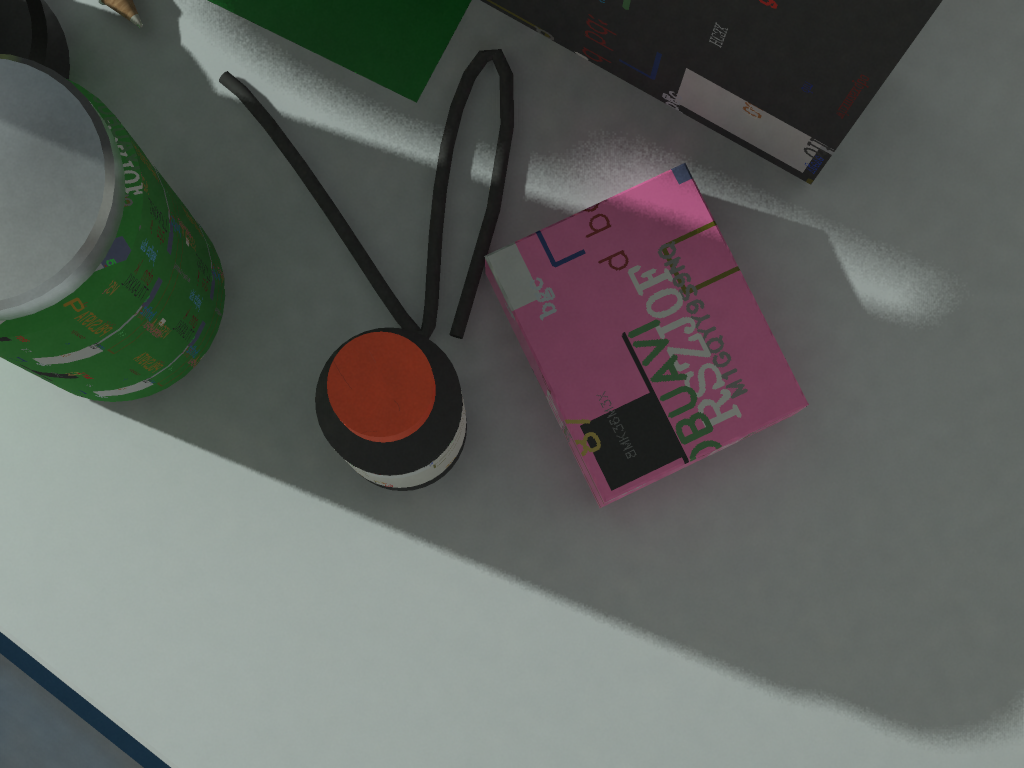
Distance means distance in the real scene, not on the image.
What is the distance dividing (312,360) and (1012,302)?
0.806 feet

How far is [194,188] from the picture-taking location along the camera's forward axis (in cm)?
54.2

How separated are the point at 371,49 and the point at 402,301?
0.304 feet

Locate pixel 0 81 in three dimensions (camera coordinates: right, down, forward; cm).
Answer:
(-13.1, -7.8, 39.3)

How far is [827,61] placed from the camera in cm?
44.6

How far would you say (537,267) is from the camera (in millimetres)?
510

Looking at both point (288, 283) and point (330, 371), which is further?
point (288, 283)

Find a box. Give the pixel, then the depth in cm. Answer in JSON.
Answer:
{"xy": [643, 334], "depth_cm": 50.7}

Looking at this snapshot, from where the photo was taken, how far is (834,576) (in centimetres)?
52.3

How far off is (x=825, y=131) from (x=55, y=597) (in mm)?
299

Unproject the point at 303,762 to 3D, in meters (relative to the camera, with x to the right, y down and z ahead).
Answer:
(-0.070, 0.127, 0.513)

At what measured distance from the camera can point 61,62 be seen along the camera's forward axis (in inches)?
21.04

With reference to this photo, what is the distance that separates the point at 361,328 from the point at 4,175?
0.551 ft

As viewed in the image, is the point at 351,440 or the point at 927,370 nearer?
the point at 351,440

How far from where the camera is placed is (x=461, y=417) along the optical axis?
47.1cm

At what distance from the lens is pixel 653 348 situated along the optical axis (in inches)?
19.93

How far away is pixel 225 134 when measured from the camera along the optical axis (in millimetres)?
545

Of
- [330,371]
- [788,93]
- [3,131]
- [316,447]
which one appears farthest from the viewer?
[316,447]
